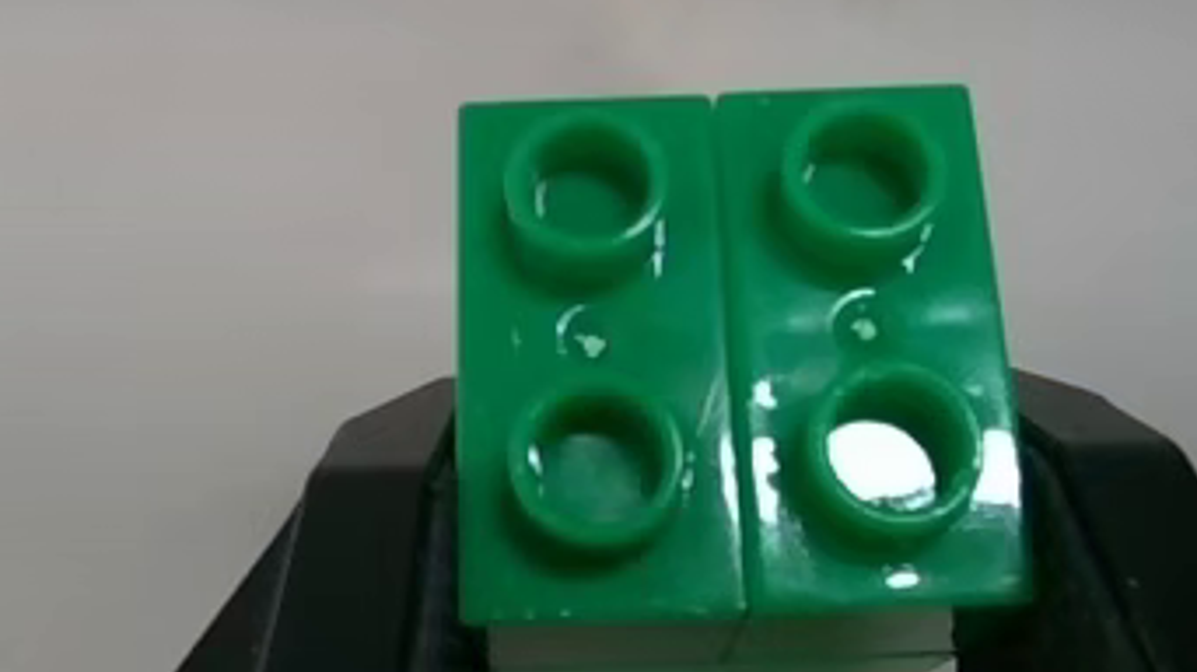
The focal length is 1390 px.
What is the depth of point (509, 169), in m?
0.082
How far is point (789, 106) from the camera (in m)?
0.085
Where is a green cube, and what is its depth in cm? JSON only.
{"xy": [596, 418], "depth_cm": 7.9}
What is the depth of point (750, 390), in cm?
8.0
